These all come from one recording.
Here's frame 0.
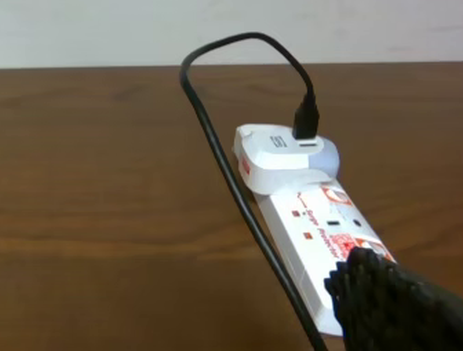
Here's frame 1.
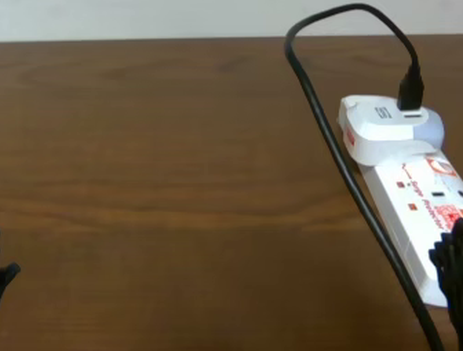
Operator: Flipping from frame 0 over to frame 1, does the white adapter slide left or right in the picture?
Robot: right
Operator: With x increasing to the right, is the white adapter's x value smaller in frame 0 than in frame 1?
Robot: yes
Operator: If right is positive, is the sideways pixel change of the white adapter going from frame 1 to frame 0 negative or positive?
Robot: negative
